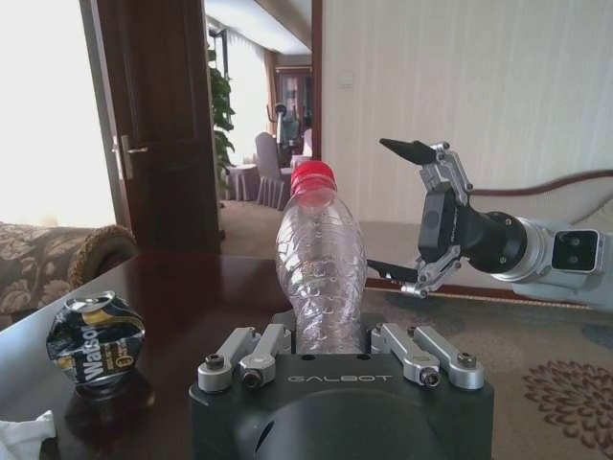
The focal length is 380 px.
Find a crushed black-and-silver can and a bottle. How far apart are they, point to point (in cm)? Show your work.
Crushed black-and-silver can: pixel (95, 338), depth ≈ 43.9 cm
Bottle: pixel (321, 264), depth ≈ 19.1 cm
Gap in the image plane ≈ 27.8 cm
Depth gap = 43.9 - 19.1 = 24.8 cm
Distance = √(gap in the image plane² + depth gap²) = √(27.8² + 24.8²) = 37.3 cm
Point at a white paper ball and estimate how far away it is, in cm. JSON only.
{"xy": [21, 436], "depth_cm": 33.8}
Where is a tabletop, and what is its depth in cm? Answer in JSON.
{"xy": [191, 297], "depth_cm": 66.7}
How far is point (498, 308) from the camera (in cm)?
215.5
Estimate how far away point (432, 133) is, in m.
2.431
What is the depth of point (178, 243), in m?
2.548
